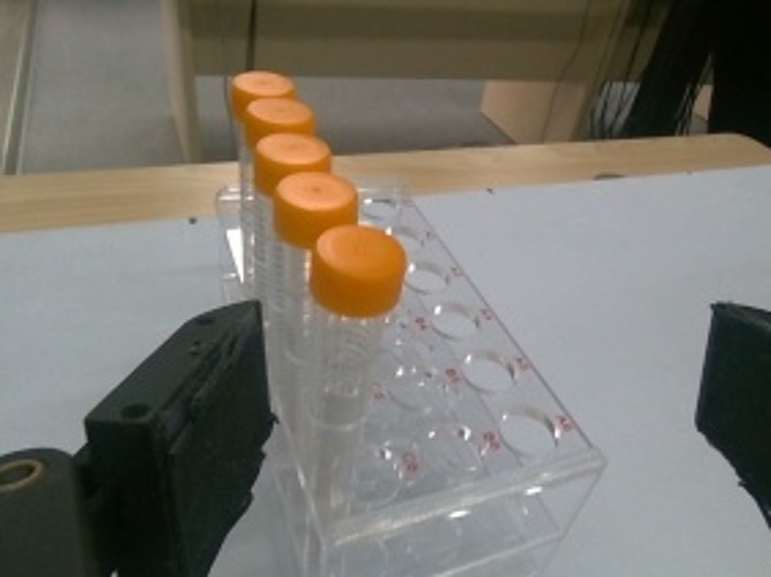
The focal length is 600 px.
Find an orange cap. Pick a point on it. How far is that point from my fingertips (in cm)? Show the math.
Where the fingertips would meet: at (475, 338), depth ≈ 11.2 cm
Orange cap: at (356, 255), depth ≈ 12.8 cm
Ahead = object depth − fingertip depth = 12.8 − 11.2 = 1.6 cm
Right of the fingertips ≈ -2.4 cm
Down from the fingertips ≈ -1.8 cm
Distance = √(ahead² + right² + down²) = √(1.6² + (-2.4)² + (-1.8)²) = 3.4 cm
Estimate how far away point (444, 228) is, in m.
0.373
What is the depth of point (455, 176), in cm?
47.2
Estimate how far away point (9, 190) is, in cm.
36.7
